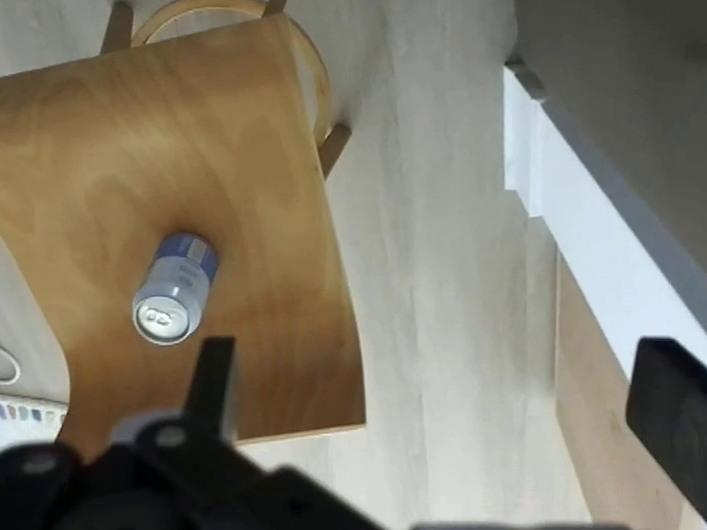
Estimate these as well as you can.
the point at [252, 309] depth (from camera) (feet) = 3
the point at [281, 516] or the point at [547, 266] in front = point at [281, 516]
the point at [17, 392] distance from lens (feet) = 5
